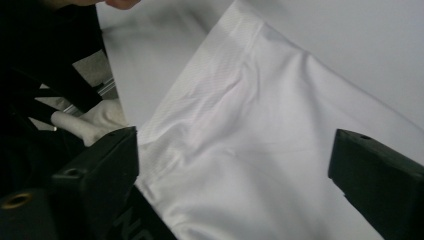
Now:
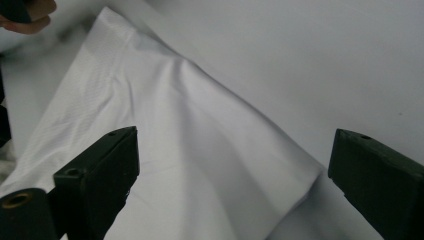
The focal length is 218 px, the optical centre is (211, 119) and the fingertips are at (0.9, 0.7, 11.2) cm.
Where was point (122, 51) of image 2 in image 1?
[253, 39]
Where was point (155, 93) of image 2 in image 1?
[282, 81]
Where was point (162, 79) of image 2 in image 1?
[290, 69]
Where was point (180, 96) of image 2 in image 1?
[307, 86]
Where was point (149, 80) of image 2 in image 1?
[277, 69]
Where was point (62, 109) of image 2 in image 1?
[191, 85]
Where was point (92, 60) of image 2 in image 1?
[223, 45]
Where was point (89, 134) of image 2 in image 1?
[214, 111]
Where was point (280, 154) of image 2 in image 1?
out of view
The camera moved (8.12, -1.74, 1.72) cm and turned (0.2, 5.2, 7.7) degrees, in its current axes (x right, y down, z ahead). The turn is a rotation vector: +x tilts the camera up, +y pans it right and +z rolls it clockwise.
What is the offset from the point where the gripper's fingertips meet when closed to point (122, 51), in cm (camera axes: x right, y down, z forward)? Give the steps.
Same point in image 1: (253, 39)
Lens distortion: small
With the camera's turn undone = (253, 39) rotated by (-0.2, -5.2, -7.7) degrees = (222, 37)
Disparity in x = 222 - 122 = 100 px
Pixels from centre = 222 - 211 = 11 px
Depth = (focal length * move right - pixels from centre * move ahead) / disparity = (218 * 8.12 - 11 * 1.72) / 100 = (1770.16 - 18.92) / 100 = 1751.24 / 100 = 17.5 cm
Right of the camera = (x - centre x) * depth / focal length = (122 - 211) * 17.5 / 218 = -7.1 cm
Down from the camera = (y - centre y) * depth / focal length = (51 - 119) * 17.5 / 218 = -5.5 cm
From the fingertips = (right, down, depth) - fingertips = (-7.1, -5.5, 17.5) - (0.9, 0.7, 11.2) = (-8.0, -6.2, 6.3) cm
Is that point where the fingertips would close? no
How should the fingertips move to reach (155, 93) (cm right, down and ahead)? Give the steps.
Same point in image 1: (282, 81)
Lens distortion: small
With the camera's turn undone = (282, 81) rotated by (-0.2, -5.2, -7.7) degrees = (255, 75)
Disparity in x = 255 - 155 = 100 px
Pixels from centre = 255 - 211 = 44 px
Depth = (focal length * move right - pixels from centre * move ahead) / disparity = (218 * 8.12 - 44 * 1.72) / 100 = (1770.16 - 75.68) / 100 = 1694.48 / 100 = 16.9 cm
Right of the camera = (x - centre x) * depth / focal length = (155 - 211) * 16.9 / 218 = -4.3 cm
Down from the camera = (y - centre y) * depth / focal length = (93 - 119) * 16.9 / 218 = -2.0 cm
From the fingertips = (right, down, depth) - fingertips = (-4.3, -2.0, 16.9) - (0.9, 0.7, 11.2) = (-5.2, -2.7, 5.7) cm
Is that point where the fingertips would close? no
